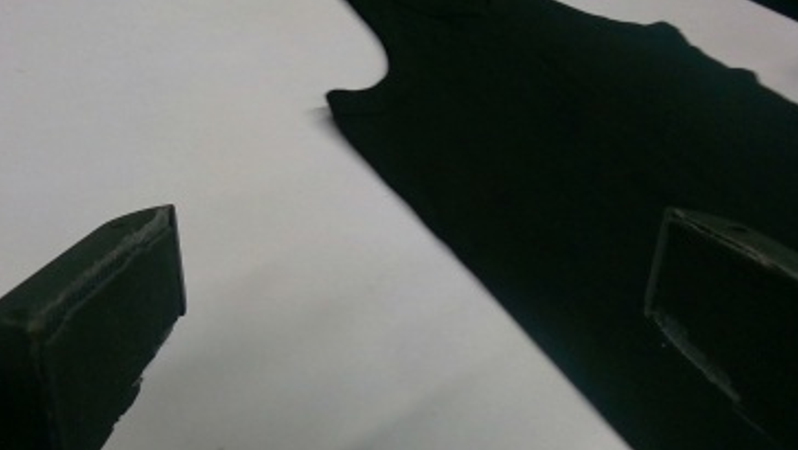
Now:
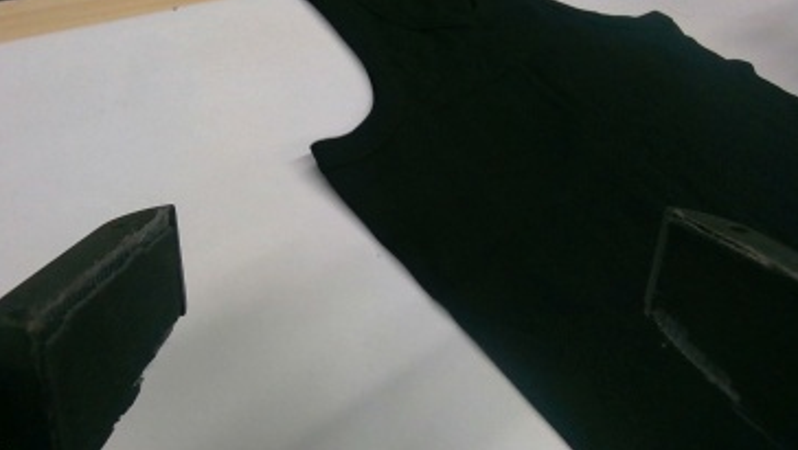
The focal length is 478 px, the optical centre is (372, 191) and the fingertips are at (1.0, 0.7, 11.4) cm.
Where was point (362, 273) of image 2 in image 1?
[369, 209]
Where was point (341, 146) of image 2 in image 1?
[356, 99]
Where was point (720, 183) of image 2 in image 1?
[723, 167]
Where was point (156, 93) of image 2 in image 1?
[181, 43]
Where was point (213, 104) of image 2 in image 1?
[235, 57]
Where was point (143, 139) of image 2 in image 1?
[165, 80]
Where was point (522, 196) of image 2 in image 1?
[529, 159]
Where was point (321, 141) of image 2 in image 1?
[336, 91]
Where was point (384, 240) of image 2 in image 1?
[392, 182]
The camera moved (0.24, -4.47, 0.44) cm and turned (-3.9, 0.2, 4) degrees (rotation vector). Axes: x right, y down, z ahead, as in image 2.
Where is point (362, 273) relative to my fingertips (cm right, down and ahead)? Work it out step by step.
Match in image 1: (369, 209)
Lens distortion: small
With the camera's turn undone = (369, 209) rotated by (3.9, -0.2, -4) degrees = (367, 177)
Shift in y = 177 - 273 = -96 px
Pixels from centre = 177 - 191 = -14 px
Depth = (focal length × move down - pixels from centre × move ahead) / shift = (478 × (-4.47) - (-14) × 0.44) / (-96) = (-2136.66 - (-6.16)) / (-96) = -2130.5 / (-96) = 22.2 cm
Right of the camera = (x - centre x) × depth / focal length = (362 - 372) × 22.2 / 478 = -0.5 cm
Down from the camera = (y - centre y) × depth / focal length = (273 - 191) × 22.2 / 478 = 3.8 cm
Offset = (right, down, depth) - fingertips = (-0.5, 3.8, 22.2) - (1.0, 0.7, 11.4) = (-1.5, 3.1, 10.8) cm
Between the fingers? no
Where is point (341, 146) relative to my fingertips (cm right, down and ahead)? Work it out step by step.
Match in image 1: (356, 99)
Lens distortion: small
With the camera's turn undone = (356, 99) rotated by (3.9, -0.2, -4) degrees = (346, 66)
Shift in y = 66 - 146 = -80 px
Pixels from centre = 66 - 191 = -125 px
Depth = (focal length × move down - pixels from centre × move ahead) / shift = (478 × (-4.47) - (-125) × 0.44) / (-80) = (-2136.66 - (-55)) / (-80) = -2081.66 / (-80) = 26.0 cm
Right of the camera = (x - centre x) × depth / focal length = (341 - 372) × 26.0 / 478 = -1.7 cm
Down from the camera = (y - centre y) × depth / focal length = (146 - 191) × 26.0 / 478 = -2.4 cm
Offset = (right, down, depth) - fingertips = (-1.7, -2.4, 26.0) - (1.0, 0.7, 11.4) = (-2.7, -3.1, 14.6) cm
Between the fingers? no
